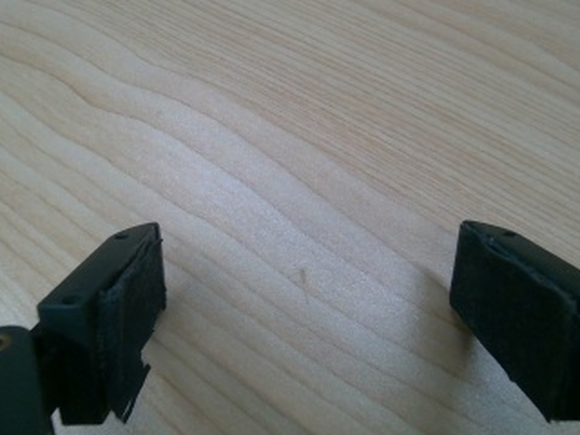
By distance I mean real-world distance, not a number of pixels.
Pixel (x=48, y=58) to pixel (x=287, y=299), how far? Approximately 13.0 cm.
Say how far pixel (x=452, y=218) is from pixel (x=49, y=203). Approximately 12.0 cm.
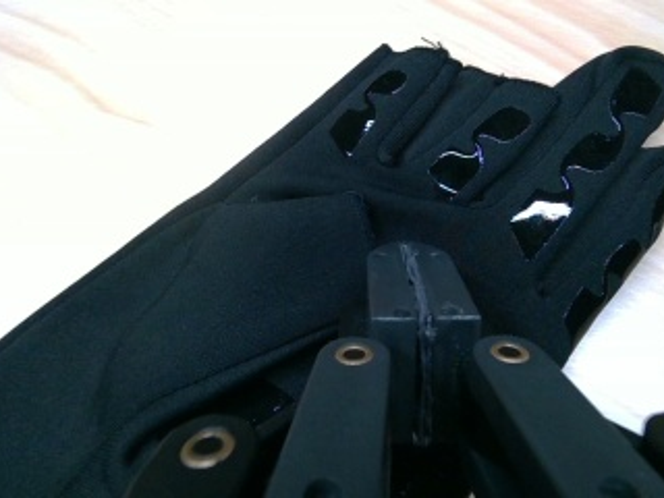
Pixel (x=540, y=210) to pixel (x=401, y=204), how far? Approximately 3.3 cm.
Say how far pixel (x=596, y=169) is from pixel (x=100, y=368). Approximately 12.2 cm.
